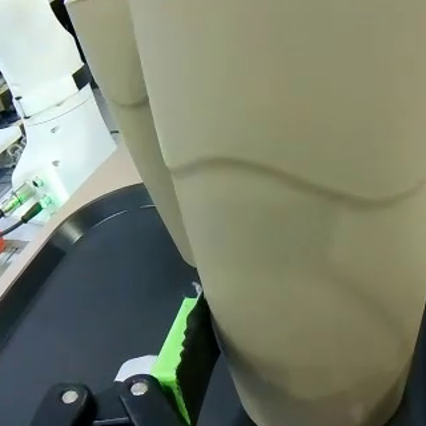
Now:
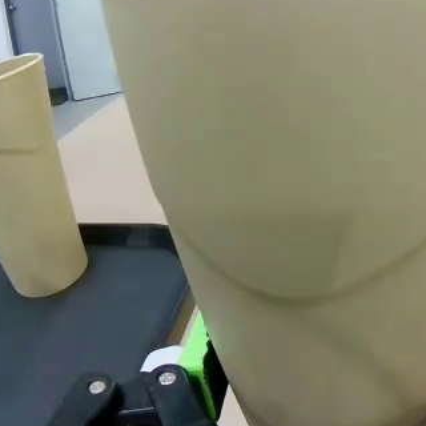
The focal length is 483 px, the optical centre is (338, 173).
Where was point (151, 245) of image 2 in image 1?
hidden
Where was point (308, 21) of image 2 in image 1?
moved
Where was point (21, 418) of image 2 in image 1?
out of view
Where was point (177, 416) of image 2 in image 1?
on the gripper
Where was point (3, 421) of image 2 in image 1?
out of view
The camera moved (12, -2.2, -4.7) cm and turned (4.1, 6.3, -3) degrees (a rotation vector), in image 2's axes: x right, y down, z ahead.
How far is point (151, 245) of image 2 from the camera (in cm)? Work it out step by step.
In image 1: hidden, so can't triangulate
Depth by eye: about 33.7 cm
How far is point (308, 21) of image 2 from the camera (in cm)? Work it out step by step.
In image 1: it moved, so can't triangulate
Depth by eye: about 5.7 cm
